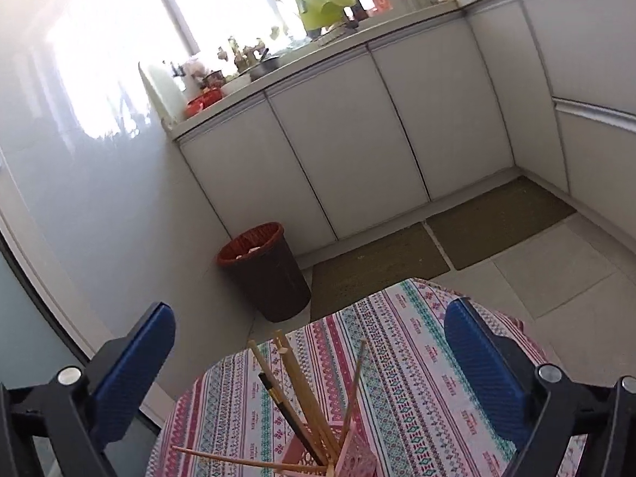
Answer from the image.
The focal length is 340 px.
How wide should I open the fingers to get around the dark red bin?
216 millimetres or so.
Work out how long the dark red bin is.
Looks like 368 millimetres.
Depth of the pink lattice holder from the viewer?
Depth: 267 millimetres.
